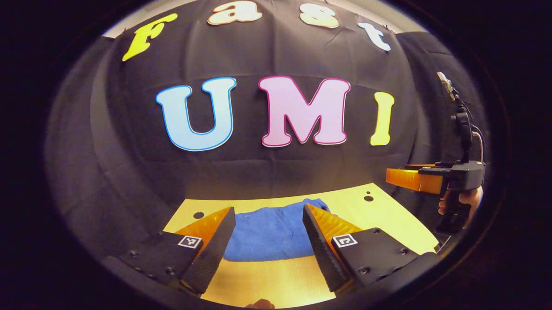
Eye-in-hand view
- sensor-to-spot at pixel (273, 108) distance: 0.50 m
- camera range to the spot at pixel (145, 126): 0.46 m
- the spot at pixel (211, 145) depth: 0.55 m
